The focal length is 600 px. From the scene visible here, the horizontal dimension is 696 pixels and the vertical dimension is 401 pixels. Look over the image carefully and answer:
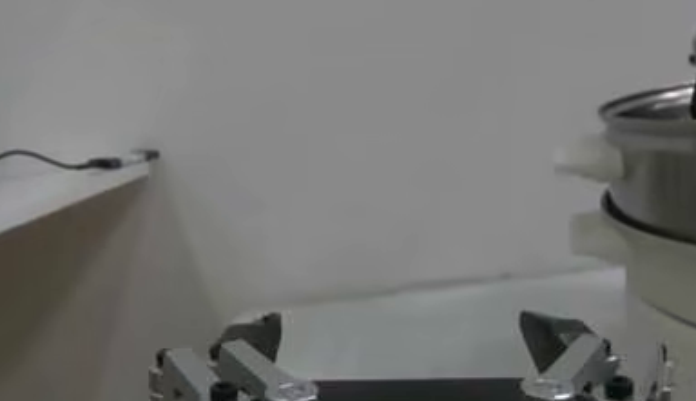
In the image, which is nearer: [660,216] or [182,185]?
[660,216]

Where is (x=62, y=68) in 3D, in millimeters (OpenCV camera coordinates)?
(-362, -168, 763)

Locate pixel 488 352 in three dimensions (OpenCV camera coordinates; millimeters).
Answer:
(132, 142, 558)

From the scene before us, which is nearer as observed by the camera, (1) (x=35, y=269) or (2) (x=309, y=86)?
(2) (x=309, y=86)

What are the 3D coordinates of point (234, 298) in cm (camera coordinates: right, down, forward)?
(-14.7, 12.8, 79.1)

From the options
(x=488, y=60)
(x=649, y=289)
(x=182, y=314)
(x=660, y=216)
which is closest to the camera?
(x=660, y=216)

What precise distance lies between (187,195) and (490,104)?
0.395 m

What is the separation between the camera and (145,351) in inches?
32.63

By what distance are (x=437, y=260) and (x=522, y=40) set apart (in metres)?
0.279

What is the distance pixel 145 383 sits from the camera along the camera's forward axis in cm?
84.0

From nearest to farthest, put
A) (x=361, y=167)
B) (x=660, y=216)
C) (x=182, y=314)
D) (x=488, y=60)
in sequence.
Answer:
(x=660, y=216) → (x=488, y=60) → (x=361, y=167) → (x=182, y=314)

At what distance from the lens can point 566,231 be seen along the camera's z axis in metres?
0.705

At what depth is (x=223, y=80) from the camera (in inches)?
28.85

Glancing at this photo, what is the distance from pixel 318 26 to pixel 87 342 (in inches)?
20.98

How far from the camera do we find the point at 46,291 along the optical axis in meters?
0.833

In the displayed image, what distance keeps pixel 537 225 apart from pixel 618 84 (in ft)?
0.616

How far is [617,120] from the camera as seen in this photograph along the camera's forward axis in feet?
1.286

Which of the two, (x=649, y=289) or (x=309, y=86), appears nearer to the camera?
(x=649, y=289)

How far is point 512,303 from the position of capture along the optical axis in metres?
0.651

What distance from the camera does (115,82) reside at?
2.479 ft

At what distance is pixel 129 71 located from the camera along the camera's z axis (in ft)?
2.458

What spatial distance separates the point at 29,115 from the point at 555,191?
672 mm

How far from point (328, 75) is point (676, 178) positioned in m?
0.447
